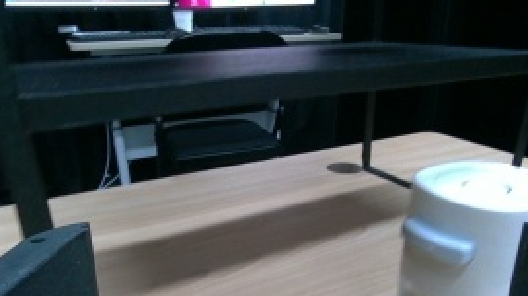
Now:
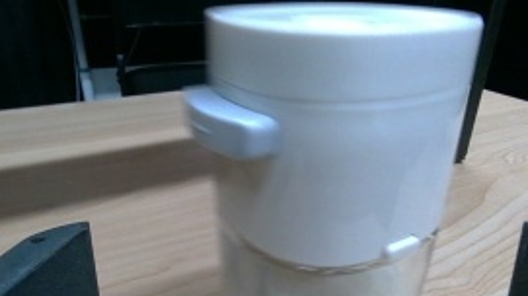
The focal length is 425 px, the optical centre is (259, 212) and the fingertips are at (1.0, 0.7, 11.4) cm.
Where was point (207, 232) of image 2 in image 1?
[334, 288]
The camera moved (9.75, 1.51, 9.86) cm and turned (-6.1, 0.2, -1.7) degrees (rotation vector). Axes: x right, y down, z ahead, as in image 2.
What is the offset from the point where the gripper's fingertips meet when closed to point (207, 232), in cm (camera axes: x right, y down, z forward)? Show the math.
Same point in image 1: (334, 288)
Lens distortion: small
Corrected for the turn = (334, 288) rotated by (6.1, -0.2, 1.7) degrees = (330, 244)
Parallax in x = 330 − 207 = 123 px
Pixels from centre = 330 − 259 = 71 px
Depth = (focal length × move right − pixels from centre × move ahead) / parallax = (425 × 9.75 − 71 × 9.86) / 123 = (4143.75 − 700.06) / 123 = 3443.69 / 123 = 28.0 cm
Right of the camera = (x − centre x) × depth / focal length = (207 − 259) × 28.0 / 425 = -3.4 cm
Down from the camera = (y − centre y) × depth / focal length = (232 − 212) × 28.0 / 425 = 1.3 cm
Offset = (right, down, depth) − fingertips = (-3.4, 1.3, 28.0) − (1.0, 0.7, 11.4) = (-4.4, 0.6, 16.6) cm
Would closing now pinch that exact spot? no
